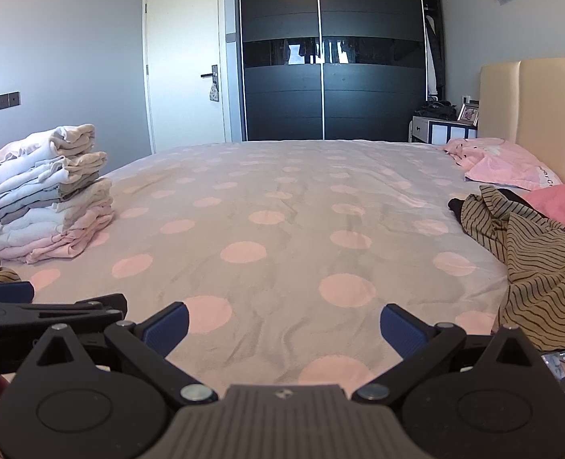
[request] Depth check: is point x=400, y=85 in front of point x=538, y=248 from the camera's point of view?
[reply] Nope
[request] Estimate the distance that separates point x=400, y=85 and point x=262, y=22.
[reply] Around 1.30 m
[request] Tell me the distance from the camera to point x=262, y=22.
[reply] Around 2.15 m
[request] Seen from the camera, which is farther off, point x=415, y=158 or point x=475, y=156?
[reply] Point x=415, y=158
